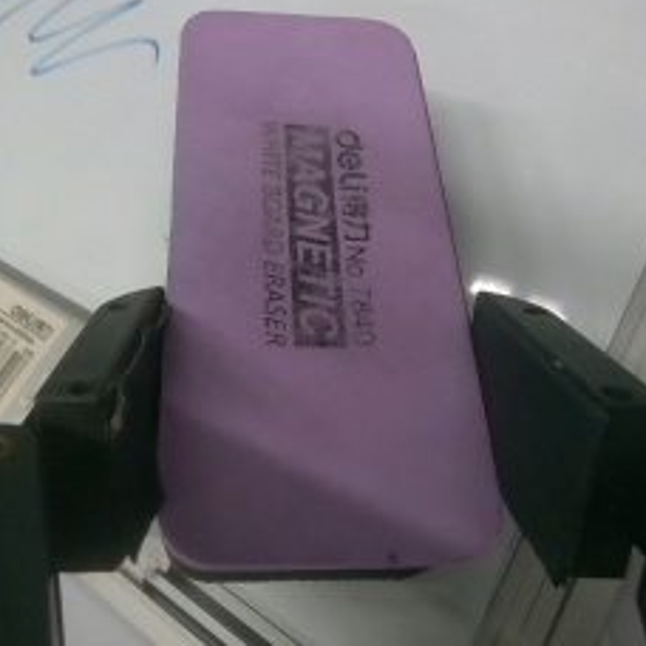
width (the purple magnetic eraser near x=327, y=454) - 1.8 inches
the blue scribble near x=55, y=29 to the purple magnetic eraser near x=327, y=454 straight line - 8.6 inches
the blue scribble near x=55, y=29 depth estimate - 9.4 inches
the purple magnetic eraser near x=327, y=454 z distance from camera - 3.3 inches
